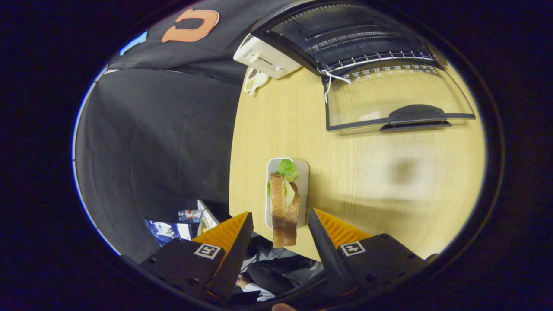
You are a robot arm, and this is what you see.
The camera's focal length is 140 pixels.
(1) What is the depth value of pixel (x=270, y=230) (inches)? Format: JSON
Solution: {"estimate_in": 12.4}
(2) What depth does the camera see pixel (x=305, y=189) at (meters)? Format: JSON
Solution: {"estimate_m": 0.251}
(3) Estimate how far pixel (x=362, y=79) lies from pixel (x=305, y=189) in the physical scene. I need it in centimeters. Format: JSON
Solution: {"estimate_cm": 25.7}
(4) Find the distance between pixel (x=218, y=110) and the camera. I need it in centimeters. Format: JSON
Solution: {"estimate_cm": 78.8}
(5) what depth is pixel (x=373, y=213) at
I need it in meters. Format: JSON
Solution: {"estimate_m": 0.159}
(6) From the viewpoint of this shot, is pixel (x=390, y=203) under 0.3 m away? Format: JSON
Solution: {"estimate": true}
